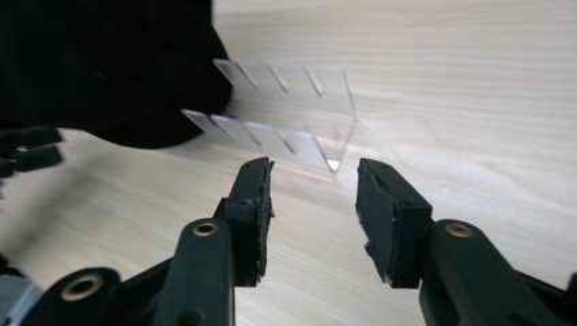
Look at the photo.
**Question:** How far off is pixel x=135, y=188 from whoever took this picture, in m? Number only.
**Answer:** 0.363

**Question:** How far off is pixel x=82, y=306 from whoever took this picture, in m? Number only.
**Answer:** 0.052

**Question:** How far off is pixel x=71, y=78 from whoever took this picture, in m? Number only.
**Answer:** 0.219

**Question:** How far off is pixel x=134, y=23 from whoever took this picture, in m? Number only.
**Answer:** 0.221

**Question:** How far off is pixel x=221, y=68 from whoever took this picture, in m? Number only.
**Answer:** 0.316

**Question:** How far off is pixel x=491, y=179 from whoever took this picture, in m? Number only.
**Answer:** 0.227

